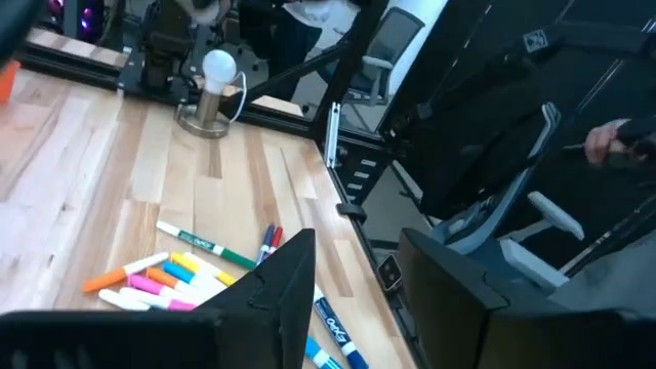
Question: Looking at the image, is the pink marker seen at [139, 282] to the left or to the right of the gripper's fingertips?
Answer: left

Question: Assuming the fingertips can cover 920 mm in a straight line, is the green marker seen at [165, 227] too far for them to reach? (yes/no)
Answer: no

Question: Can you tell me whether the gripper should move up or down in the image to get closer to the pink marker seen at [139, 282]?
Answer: down

